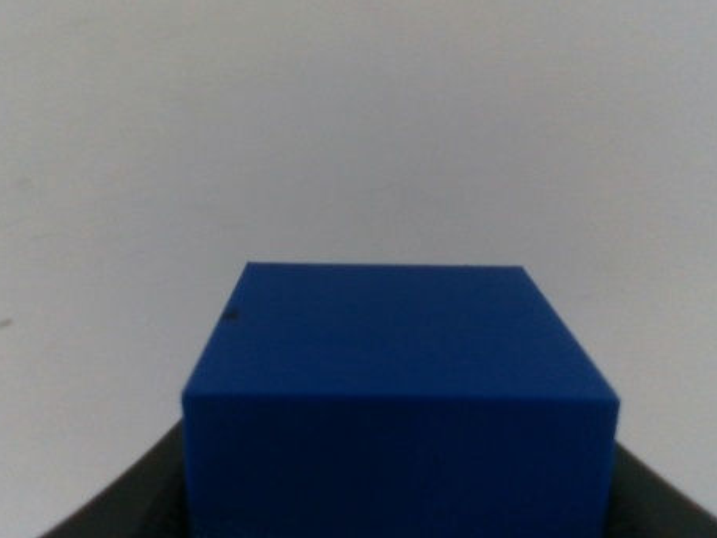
Input: From point (x=468, y=444), how far is the blue cube at (x=396, y=414) in metres? No need to be exact. Return JSON.
Output: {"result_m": 0.01}
Input: Do you think the blue cube at (x=396, y=414) or point (x=488, y=143) is closer to the camera? Return JSON.
Output: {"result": "blue cube at (x=396, y=414)"}
Input: Which of point (x=11, y=455) and point (x=598, y=488) is at the front, depth-wise? Return JSON.
Output: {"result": "point (x=598, y=488)"}
Input: What is the distance between the camera and point (x=468, y=444) in metres? No need to be exact. Return JSON.
Output: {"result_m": 0.09}
Input: Camera-to-point (x=425, y=192) range in metres? No need to be exact. Return JSON.
Output: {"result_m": 0.28}
Input: Tell me the distance from the viewpoint to point (x=292, y=98). In metres, please. No need to be exact. Return JSON.
Output: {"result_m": 0.28}
Input: Any idea how far point (x=488, y=143) is from point (x=292, y=98) in metres? No need to be exact. Return JSON.
Output: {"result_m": 0.08}
Input: How far is point (x=640, y=38) from me, looking through this camera in metres? No need to be exact. Return JSON.
Output: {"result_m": 0.27}
